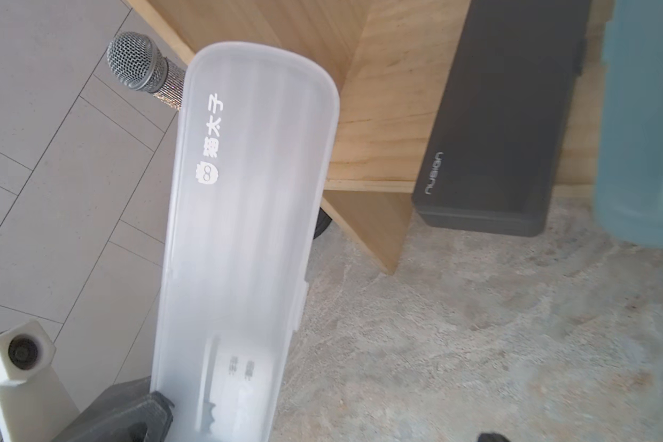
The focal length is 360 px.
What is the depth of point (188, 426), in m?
0.214
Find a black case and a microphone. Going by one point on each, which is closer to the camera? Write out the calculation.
Black case: at (484, 181), depth ≈ 19.9 cm
Microphone: at (135, 59), depth ≈ 34.6 cm
Comparison: 19.9 < 34.6
Closer to the camera: black case
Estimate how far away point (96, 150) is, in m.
0.556
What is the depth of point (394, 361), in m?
0.429
